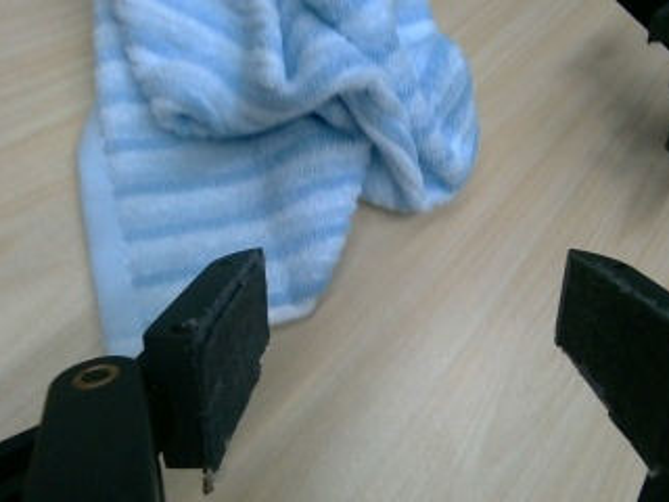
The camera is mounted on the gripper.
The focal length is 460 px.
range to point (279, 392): 7in
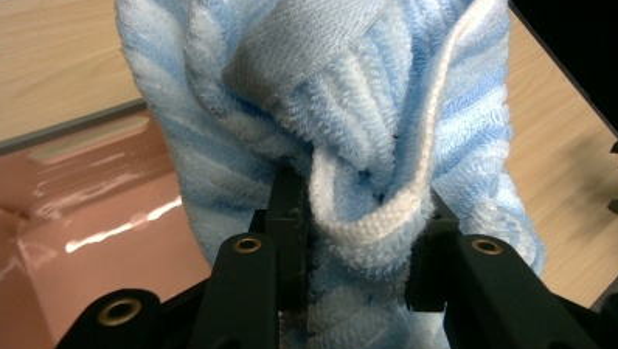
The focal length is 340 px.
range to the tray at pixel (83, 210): 12in
